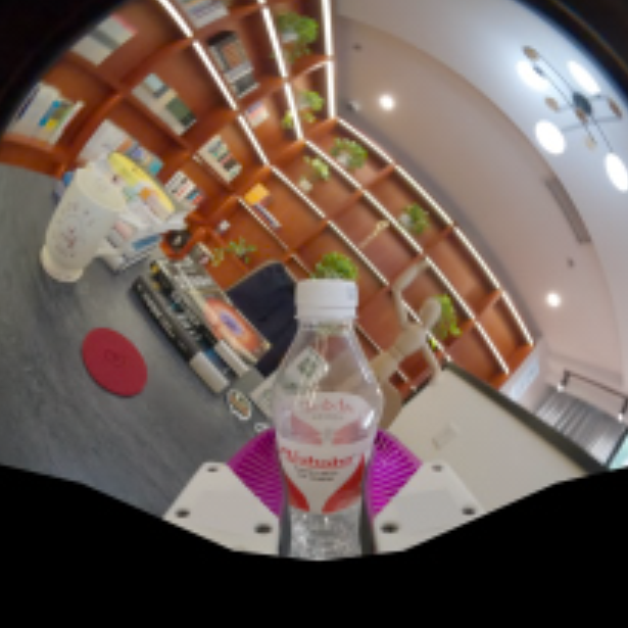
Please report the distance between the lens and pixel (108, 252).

30.2 cm, roughly.

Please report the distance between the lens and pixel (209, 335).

38.0 cm, roughly.

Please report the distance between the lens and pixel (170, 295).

37.3 cm, roughly.

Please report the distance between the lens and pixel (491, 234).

193.9 cm, roughly.

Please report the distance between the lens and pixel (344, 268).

219.2 cm, roughly.

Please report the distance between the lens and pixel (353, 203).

230.1 cm, roughly.

